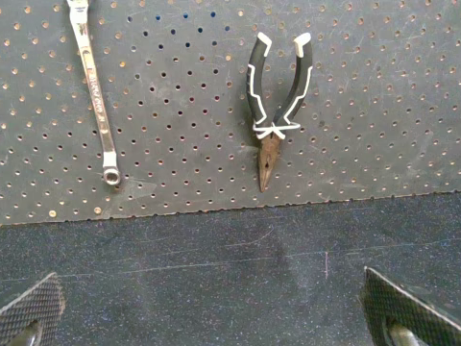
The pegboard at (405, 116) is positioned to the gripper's right.
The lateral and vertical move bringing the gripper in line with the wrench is 5 inches to the left and 2 inches up.
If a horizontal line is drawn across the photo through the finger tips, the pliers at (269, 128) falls above it.
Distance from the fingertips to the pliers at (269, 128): 9 inches.
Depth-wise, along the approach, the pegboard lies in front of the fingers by 11 inches.
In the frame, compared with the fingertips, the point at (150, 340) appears lower.
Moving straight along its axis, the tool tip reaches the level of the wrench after 9 inches.
